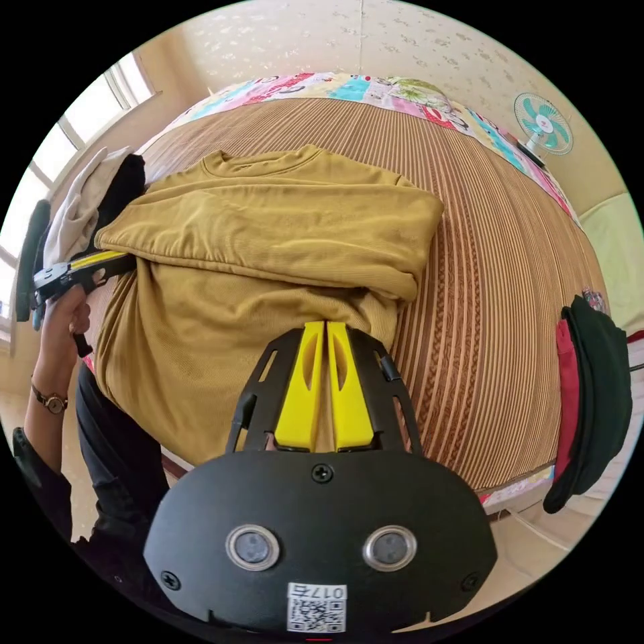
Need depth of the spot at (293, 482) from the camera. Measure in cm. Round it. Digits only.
4

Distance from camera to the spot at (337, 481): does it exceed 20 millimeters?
yes

